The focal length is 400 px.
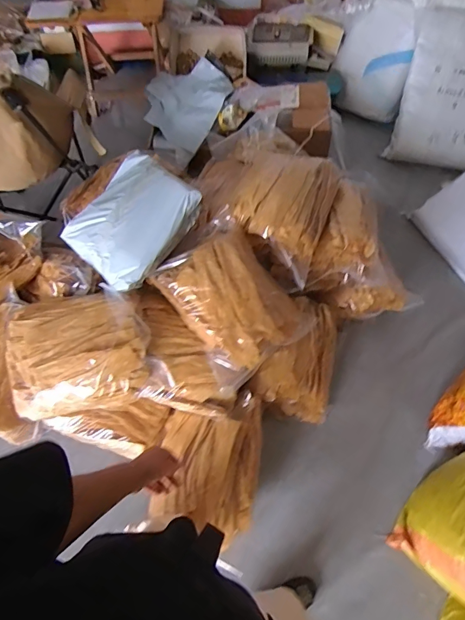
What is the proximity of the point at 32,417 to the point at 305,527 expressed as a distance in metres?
0.889

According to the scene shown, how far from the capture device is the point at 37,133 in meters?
1.088

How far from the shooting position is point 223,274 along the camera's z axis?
117.6 centimetres

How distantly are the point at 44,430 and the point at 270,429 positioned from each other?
0.791 metres

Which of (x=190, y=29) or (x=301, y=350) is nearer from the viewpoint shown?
(x=301, y=350)

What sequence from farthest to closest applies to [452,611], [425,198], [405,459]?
1. [425,198]
2. [405,459]
3. [452,611]

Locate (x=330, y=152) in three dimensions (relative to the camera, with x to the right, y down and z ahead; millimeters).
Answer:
(406, -650, 1663)

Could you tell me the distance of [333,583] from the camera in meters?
1.153

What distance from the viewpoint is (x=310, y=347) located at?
51.08 inches

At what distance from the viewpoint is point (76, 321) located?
3.885ft

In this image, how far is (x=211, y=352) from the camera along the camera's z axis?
118.6 cm

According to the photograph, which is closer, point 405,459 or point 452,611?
point 452,611

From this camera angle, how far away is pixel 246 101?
1.544 meters

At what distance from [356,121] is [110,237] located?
5.069 feet

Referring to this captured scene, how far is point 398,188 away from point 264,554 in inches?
56.05

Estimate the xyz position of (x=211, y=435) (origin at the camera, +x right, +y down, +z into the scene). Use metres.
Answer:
(-0.061, 0.368, 1.182)

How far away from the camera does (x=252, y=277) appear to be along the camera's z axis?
3.863 feet

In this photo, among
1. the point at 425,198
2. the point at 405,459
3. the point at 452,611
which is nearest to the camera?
the point at 452,611

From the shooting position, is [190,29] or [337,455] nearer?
[337,455]

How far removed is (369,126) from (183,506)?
1.931m

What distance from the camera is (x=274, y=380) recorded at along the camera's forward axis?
1247 mm

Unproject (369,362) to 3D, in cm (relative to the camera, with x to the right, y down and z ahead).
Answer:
(49.1, 18.7, 144.1)

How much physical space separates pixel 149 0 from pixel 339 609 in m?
2.097
